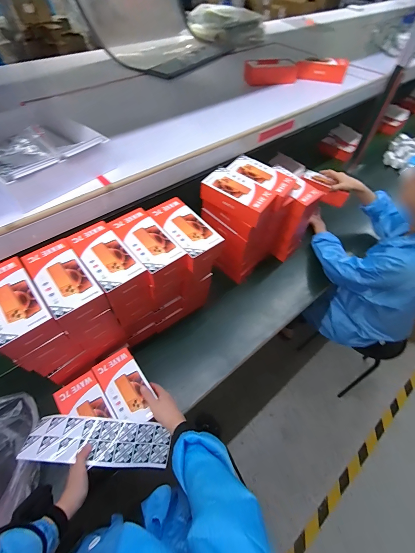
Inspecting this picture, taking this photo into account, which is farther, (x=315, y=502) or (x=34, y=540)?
(x=315, y=502)

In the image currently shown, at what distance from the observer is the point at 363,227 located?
1.154 m

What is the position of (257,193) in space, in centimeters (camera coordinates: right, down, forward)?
(13.3, -21.9, 72.1)

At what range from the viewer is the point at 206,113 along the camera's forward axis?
2.758 ft

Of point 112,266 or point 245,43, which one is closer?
point 112,266

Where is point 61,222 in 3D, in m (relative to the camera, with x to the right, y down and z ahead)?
(-0.308, -0.115, 0.577)

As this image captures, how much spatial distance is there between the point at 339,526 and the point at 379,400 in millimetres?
689

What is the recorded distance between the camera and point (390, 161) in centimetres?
150.7

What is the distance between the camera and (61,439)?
562mm

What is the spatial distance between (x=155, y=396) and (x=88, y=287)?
29.3 cm

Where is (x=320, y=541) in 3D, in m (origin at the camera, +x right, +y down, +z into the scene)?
(0.421, 0.987, 1.018)

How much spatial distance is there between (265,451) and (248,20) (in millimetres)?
2095

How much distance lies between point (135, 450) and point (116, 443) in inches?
1.68

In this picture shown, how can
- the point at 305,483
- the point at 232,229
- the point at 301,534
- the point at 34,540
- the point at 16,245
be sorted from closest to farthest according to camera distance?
1. the point at 34,540
2. the point at 16,245
3. the point at 232,229
4. the point at 301,534
5. the point at 305,483

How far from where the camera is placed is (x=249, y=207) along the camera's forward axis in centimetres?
70.0

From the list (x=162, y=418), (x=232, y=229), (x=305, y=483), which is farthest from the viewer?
(x=305, y=483)

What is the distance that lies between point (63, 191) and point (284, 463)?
1.491m

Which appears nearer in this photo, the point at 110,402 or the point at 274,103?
the point at 110,402

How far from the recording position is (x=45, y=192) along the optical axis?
21.37 inches

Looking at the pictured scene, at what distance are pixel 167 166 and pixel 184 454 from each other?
0.613m

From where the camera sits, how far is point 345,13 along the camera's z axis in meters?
1.962

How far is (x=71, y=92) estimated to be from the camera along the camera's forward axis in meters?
0.905

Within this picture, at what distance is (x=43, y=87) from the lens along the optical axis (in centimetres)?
92.7
